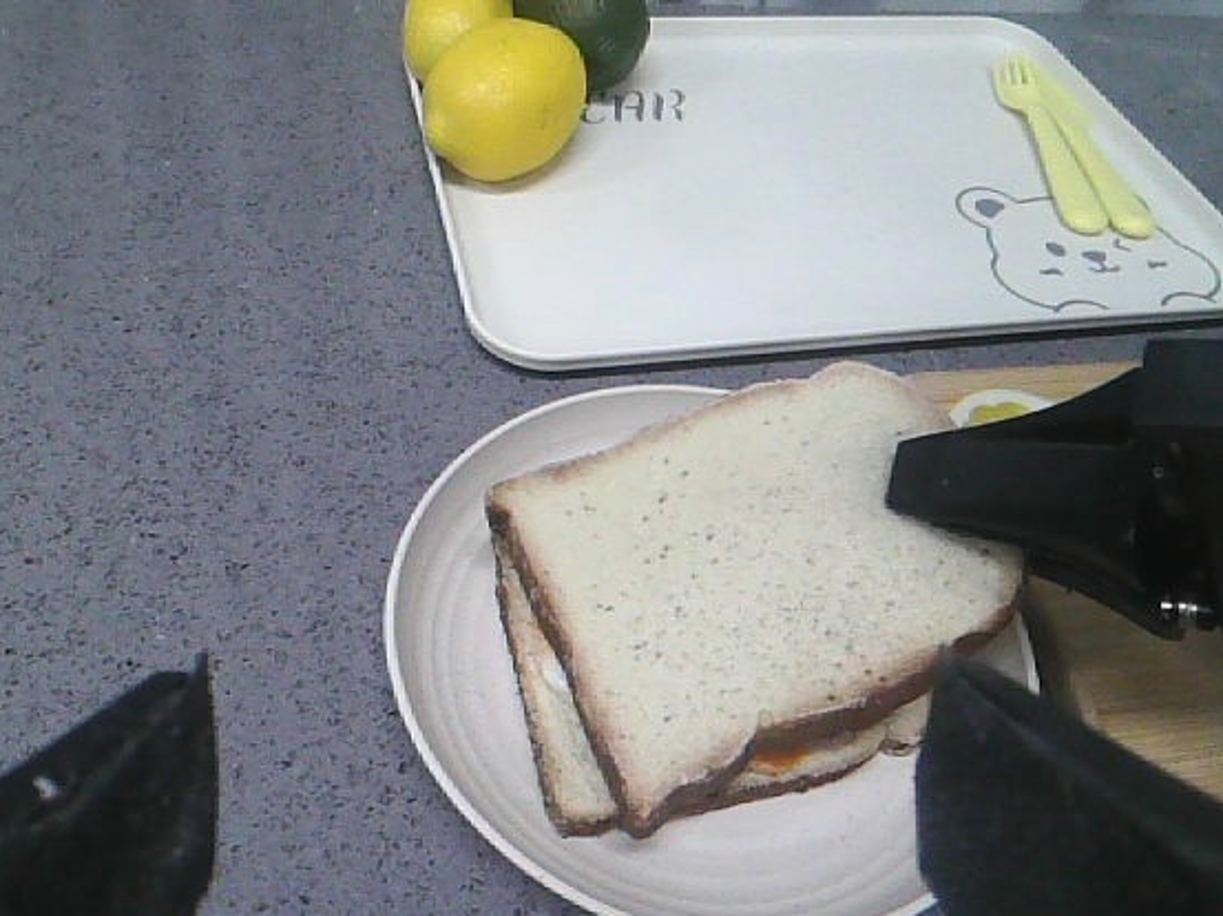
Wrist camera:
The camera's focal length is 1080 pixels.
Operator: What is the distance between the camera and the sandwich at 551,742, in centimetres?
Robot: 30.7 centimetres
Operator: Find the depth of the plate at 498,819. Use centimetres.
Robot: 29.3 centimetres
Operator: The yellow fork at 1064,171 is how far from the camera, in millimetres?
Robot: 552 millimetres
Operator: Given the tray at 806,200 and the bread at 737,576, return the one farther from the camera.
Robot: the tray
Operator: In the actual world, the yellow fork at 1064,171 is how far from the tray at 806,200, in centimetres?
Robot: 14.0 centimetres
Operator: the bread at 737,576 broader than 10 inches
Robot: no
